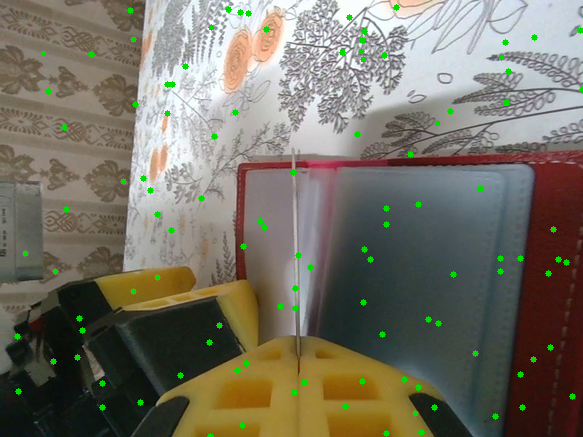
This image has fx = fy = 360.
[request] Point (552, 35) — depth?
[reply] 83 mm
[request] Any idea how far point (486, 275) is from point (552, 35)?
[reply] 59 mm
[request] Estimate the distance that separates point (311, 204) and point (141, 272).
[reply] 161 mm
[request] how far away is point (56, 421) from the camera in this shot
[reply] 128 mm
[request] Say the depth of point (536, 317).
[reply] 72 mm
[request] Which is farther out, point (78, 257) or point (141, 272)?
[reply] point (78, 257)
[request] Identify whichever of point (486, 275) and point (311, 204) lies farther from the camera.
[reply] point (311, 204)
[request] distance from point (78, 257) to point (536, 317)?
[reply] 622 mm
